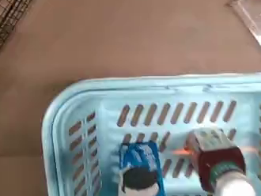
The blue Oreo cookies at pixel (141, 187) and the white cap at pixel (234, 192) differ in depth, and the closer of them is the white cap.
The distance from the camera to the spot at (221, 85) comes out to 320 millimetres.
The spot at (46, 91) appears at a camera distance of 506 millimetres.
